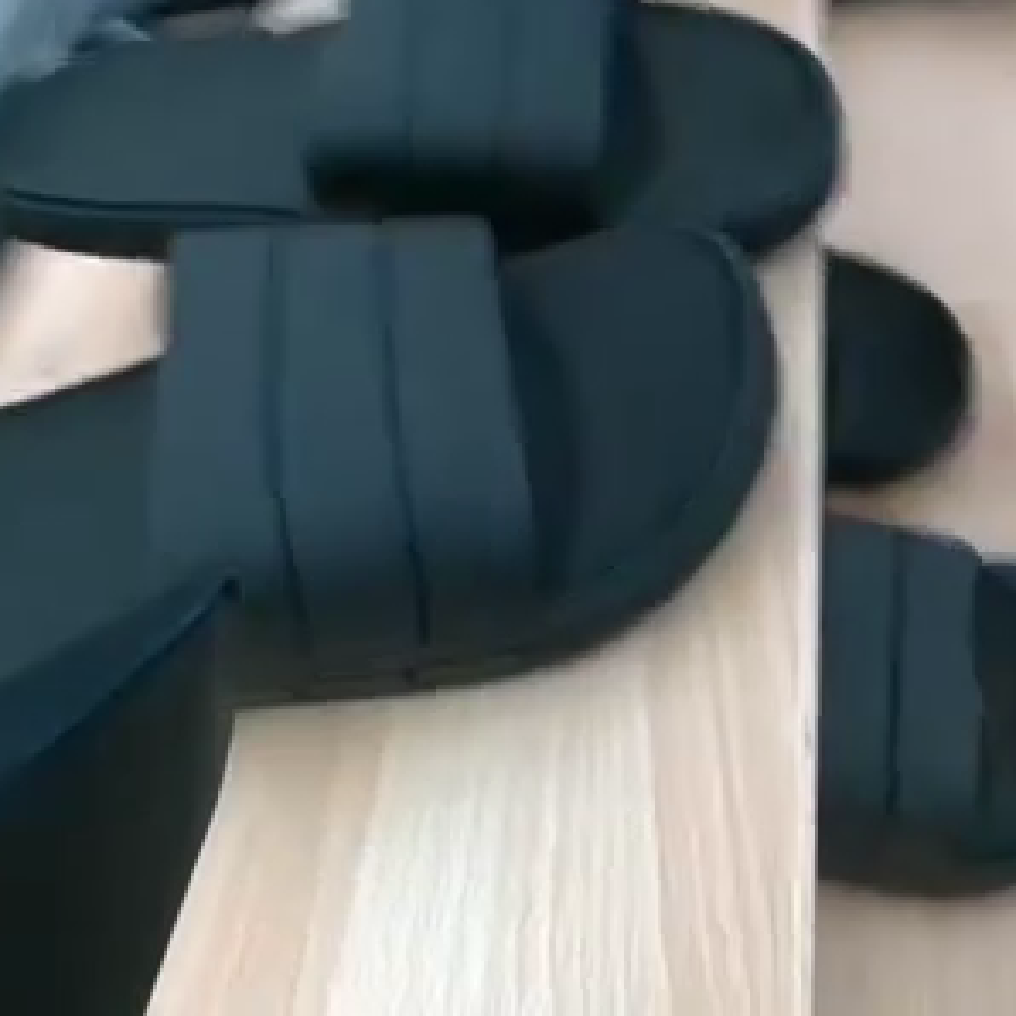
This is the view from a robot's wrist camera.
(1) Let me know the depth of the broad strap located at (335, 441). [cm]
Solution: About 22.0 centimeters
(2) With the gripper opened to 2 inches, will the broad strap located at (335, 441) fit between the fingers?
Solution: No
